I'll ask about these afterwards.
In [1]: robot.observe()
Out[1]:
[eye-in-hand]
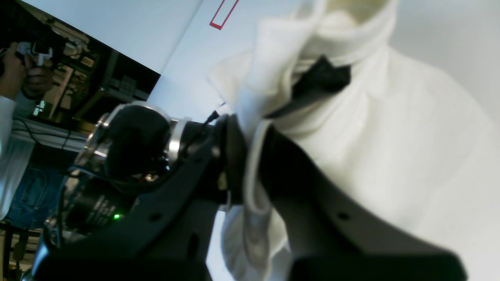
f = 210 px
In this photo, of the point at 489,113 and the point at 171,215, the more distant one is the point at 489,113.
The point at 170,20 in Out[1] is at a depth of 69.1 cm.
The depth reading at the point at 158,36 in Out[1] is 71.0 cm.
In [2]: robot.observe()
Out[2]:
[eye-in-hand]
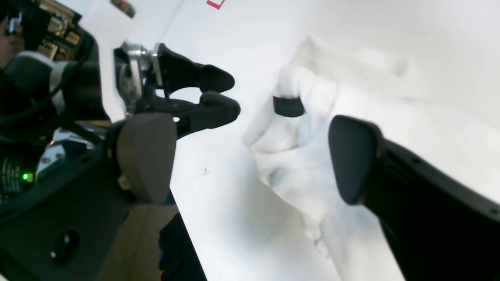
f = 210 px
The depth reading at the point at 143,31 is 65.7 cm.
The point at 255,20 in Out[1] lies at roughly 49.2 cm from the camera.
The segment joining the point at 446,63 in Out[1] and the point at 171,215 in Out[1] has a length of 31.0 cm.
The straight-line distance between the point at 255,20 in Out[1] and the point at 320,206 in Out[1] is 52.1 cm.
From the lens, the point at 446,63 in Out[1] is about 23.1 cm away.
